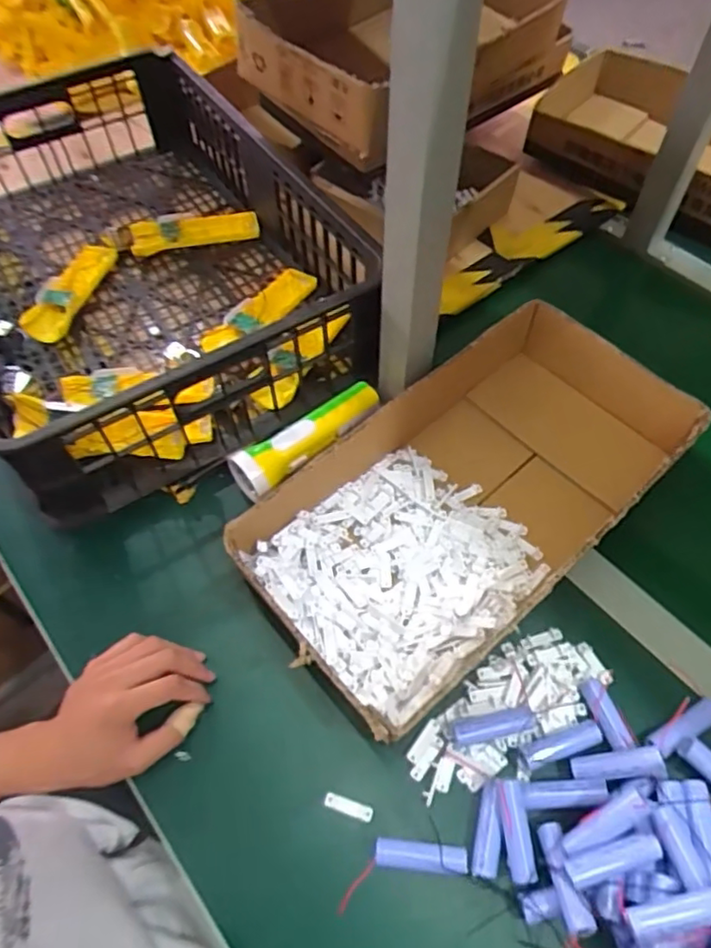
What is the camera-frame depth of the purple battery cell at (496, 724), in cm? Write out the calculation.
Opposite edges: (447, 735), (535, 716)
True size across the line of sight ≈ 7.2 cm
Size in the image = sqrt((535 - 447)^2 + (735 - 716)^2) = 90 px
Focal length ≈ 610 px
Distance from the camera = focal length * true size / size in the image = 610 * 7.2 / 90 = 48.8 cm
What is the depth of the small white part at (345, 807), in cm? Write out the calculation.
Opposite edges: (323, 798), (372, 817)
True size across the line of sight ≈ 4.1 cm
Size in the image = sqrt((372 - 323)^2 + (817 - 798)^2) = 53 px
Distance from the camera = focal length * true size / size in the image = 610 * 4.1 / 53 = 47.2 cm
